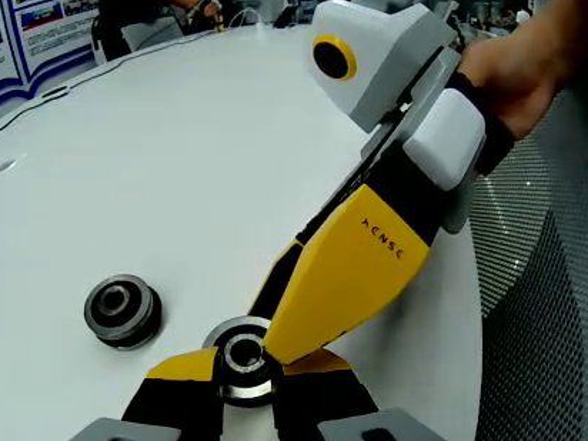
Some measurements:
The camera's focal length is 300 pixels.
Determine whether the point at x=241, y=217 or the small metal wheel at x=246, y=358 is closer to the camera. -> small metal wheel at x=246, y=358
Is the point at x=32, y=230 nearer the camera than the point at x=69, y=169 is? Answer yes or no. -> yes
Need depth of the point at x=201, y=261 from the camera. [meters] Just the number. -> 0.186
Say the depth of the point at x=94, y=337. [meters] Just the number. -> 0.137
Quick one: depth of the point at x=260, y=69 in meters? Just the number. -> 0.560
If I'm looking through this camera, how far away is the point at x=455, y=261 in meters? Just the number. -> 0.184
